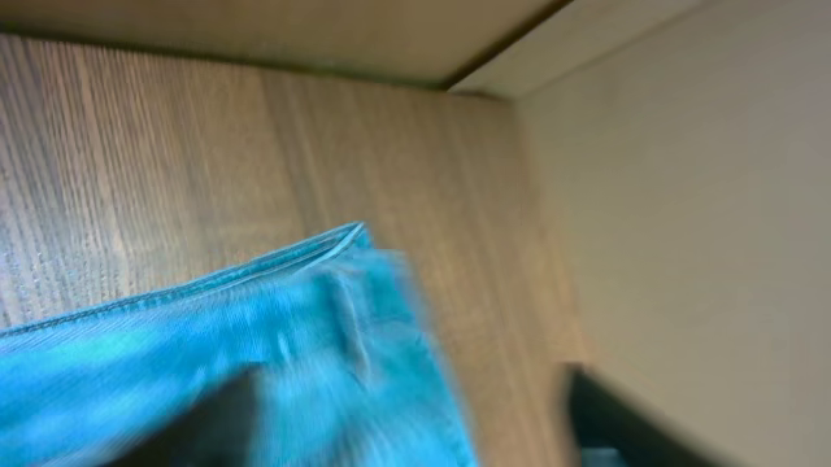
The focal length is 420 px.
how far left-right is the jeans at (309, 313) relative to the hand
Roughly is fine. left 59 mm
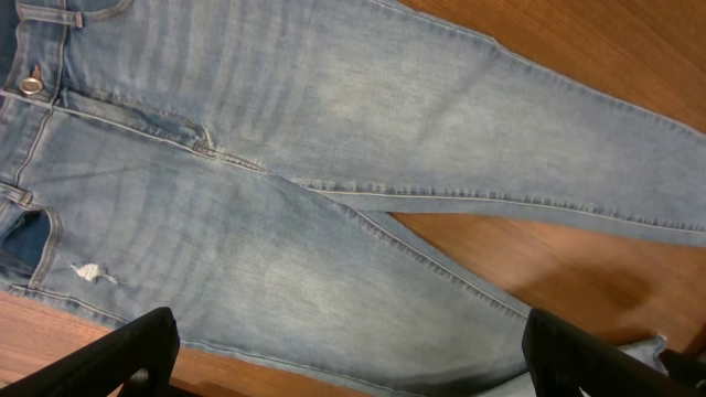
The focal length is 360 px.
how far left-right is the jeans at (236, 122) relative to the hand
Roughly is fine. left 122 mm
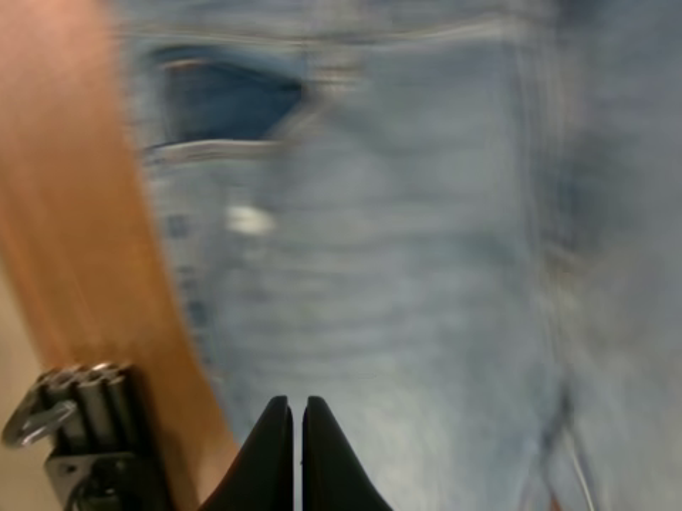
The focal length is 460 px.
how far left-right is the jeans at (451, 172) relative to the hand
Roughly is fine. right 81 mm
